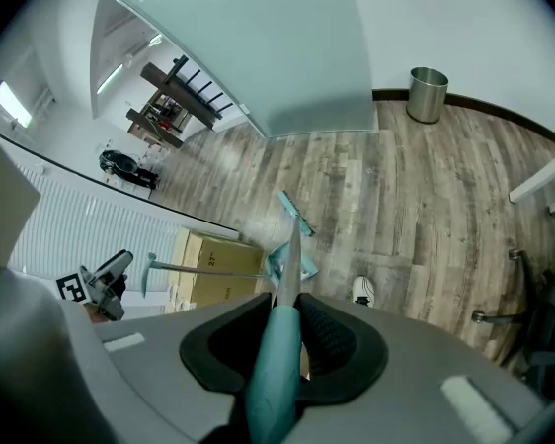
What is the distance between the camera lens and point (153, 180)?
2.87 metres

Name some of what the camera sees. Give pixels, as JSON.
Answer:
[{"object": "broom handle", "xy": [274, 387]}]

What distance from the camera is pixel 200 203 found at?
151.8cm

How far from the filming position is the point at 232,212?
1.20 meters

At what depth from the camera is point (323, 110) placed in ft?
2.52

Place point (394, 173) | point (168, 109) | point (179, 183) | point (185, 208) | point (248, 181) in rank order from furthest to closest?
point (168, 109) → point (179, 183) → point (185, 208) → point (248, 181) → point (394, 173)

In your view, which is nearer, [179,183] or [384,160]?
[384,160]

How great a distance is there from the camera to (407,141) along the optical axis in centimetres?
63.5

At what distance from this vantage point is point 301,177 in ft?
3.11

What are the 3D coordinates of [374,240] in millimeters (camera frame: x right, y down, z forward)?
(475, 93, 639)

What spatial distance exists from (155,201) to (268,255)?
304.6 cm

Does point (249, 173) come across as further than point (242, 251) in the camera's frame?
Yes

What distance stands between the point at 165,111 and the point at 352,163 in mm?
4783

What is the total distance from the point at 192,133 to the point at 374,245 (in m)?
3.37

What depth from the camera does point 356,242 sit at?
681mm

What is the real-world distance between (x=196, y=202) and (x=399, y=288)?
1.90 metres

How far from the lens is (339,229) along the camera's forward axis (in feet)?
2.44

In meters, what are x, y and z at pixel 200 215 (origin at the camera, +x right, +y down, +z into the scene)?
(-0.796, -0.071, 1.458)
